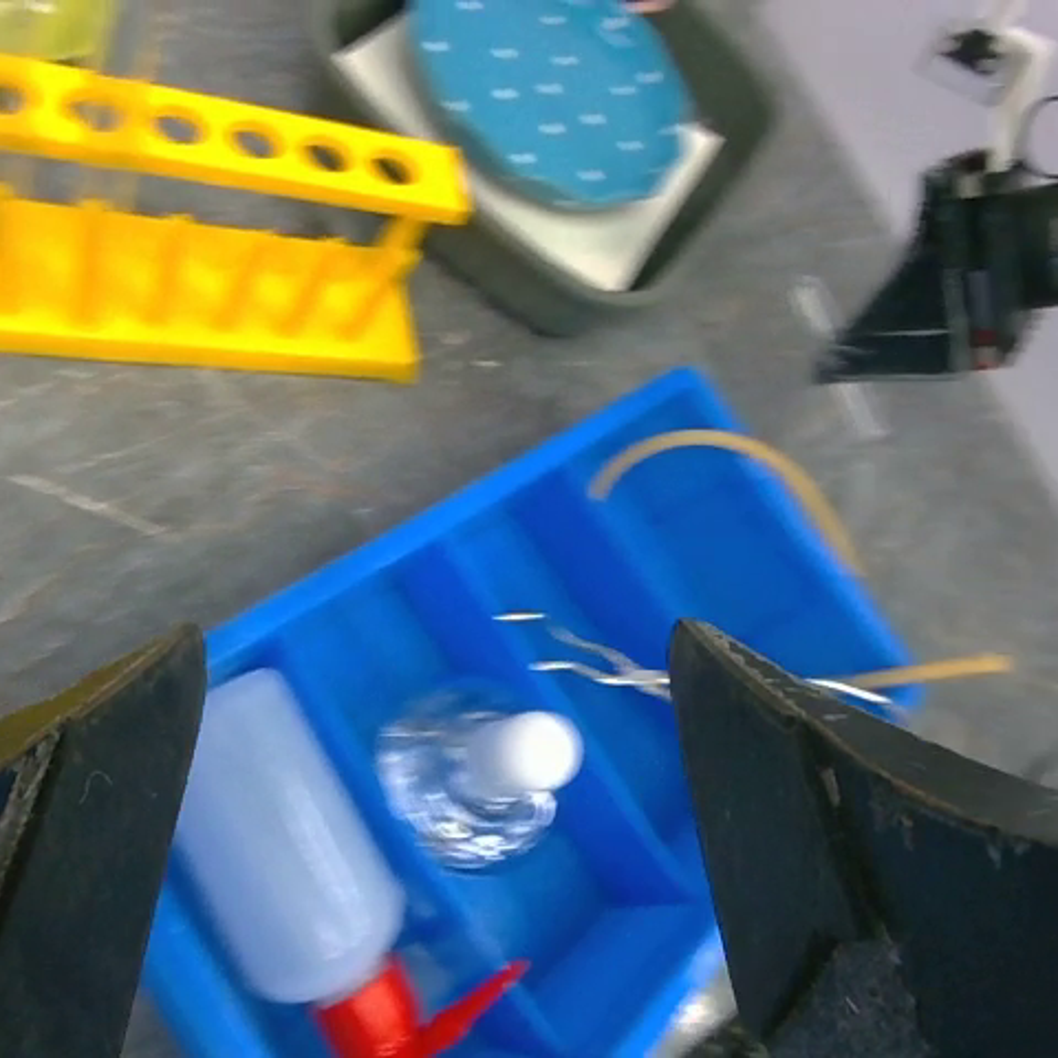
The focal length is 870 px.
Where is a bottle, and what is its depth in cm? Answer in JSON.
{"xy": [307, 902], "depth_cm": 28.7}
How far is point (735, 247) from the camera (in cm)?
65.0
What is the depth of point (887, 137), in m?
0.791
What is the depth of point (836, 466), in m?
0.600
